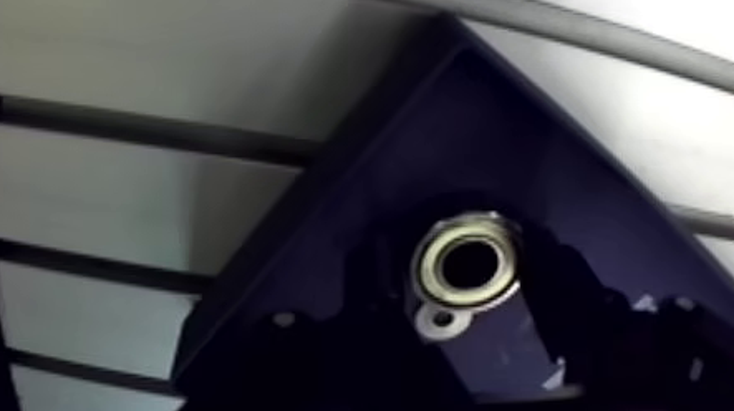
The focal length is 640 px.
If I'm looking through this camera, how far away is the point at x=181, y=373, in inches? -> It's about 6.6 inches away.
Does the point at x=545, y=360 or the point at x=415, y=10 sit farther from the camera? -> That would be the point at x=545, y=360.
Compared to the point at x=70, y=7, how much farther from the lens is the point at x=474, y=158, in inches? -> About 1.0 inches.
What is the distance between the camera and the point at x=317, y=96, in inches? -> Its depth is about 6.5 inches.
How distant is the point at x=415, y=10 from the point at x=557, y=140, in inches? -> Close to 2.1 inches.
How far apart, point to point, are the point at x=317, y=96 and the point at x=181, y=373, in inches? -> 3.3 inches
